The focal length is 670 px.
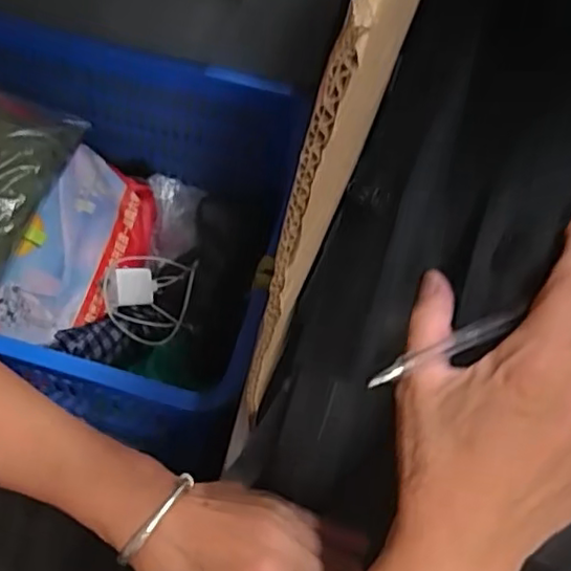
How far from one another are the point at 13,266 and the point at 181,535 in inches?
21.98

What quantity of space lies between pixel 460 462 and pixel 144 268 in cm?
61.9

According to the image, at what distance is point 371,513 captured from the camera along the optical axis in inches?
14.30

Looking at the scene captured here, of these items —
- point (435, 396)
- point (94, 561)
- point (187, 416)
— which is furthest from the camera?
point (94, 561)

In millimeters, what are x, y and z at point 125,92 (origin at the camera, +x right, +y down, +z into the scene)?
(-202, -239, 827)

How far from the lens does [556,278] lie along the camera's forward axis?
29.9 cm

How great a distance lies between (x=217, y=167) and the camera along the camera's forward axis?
2.973 feet

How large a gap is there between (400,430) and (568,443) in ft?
0.219

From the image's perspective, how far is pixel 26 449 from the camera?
1.214 ft

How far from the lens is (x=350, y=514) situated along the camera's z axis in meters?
0.365

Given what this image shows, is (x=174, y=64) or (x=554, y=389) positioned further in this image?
(x=174, y=64)

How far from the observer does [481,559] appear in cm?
27.4

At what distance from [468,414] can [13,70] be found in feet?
2.471

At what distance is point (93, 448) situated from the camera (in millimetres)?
372

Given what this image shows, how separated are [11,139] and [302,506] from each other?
624 mm

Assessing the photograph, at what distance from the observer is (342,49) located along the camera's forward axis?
160mm

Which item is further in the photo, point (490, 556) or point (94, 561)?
point (94, 561)

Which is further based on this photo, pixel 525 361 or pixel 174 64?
pixel 174 64

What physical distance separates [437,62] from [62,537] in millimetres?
610

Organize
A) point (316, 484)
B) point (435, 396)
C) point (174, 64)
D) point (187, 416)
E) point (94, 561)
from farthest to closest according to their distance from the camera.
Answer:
point (174, 64) → point (94, 561) → point (187, 416) → point (316, 484) → point (435, 396)

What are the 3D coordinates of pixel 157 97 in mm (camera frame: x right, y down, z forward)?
(-160, -230, 822)

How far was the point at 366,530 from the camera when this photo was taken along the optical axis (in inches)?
14.39

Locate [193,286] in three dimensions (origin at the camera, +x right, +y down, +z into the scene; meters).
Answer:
(-0.115, 0.002, 0.811)
